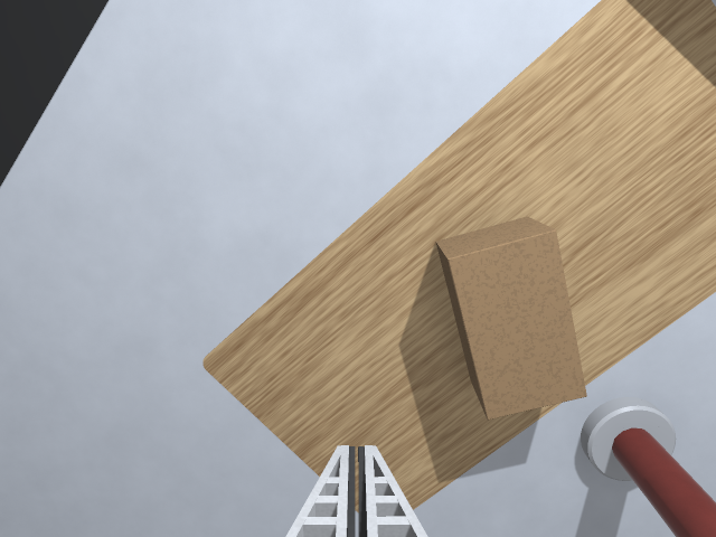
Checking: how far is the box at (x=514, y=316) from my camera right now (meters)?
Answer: 0.399 m
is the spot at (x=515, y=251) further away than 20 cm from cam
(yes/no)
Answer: yes
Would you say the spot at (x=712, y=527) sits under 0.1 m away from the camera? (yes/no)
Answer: no
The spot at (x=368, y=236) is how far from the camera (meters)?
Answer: 0.460 m
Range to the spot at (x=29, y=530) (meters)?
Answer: 0.560 m
